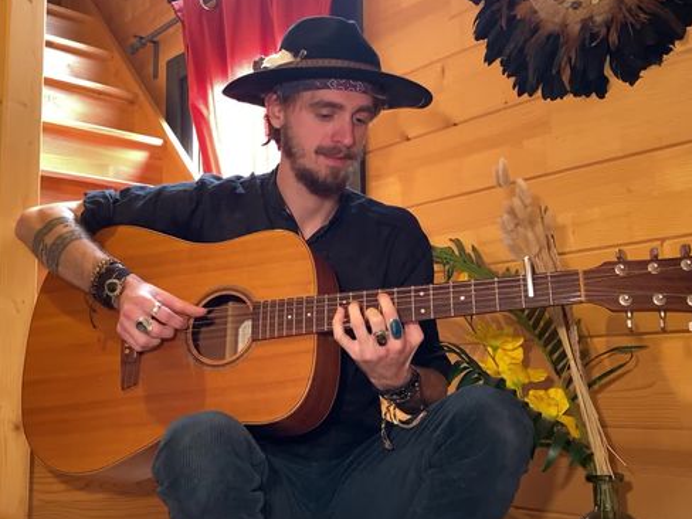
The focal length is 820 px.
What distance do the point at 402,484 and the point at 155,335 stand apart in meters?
0.48

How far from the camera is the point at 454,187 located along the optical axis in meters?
2.03

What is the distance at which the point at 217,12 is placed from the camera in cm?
284

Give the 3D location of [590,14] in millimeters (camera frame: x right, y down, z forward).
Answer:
(518, -518, 1737)

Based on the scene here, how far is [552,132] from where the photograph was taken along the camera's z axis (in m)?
1.83

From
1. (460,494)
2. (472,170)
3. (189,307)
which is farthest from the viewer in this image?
(472,170)

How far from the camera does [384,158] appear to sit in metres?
2.24

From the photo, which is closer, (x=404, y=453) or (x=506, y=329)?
(x=404, y=453)

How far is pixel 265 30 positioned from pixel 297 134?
3.66 ft

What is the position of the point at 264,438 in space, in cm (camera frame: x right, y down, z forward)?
(-14, 30, 136)

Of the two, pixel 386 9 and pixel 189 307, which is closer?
pixel 189 307

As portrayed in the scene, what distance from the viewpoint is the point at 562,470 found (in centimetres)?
174

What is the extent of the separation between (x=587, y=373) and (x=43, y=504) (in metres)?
1.10

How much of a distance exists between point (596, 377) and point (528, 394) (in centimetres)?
14

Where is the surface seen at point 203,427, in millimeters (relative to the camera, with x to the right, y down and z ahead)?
(-196, 231, 1120)

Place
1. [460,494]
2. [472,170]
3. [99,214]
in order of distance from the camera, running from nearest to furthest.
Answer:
[460,494] → [99,214] → [472,170]

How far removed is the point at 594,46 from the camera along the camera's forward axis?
5.66 feet

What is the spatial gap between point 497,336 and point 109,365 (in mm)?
739

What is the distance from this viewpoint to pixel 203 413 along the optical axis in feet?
3.77

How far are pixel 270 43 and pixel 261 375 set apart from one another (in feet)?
5.13

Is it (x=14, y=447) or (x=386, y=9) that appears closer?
(x=14, y=447)

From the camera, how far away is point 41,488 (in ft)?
4.98

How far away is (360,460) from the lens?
4.48ft
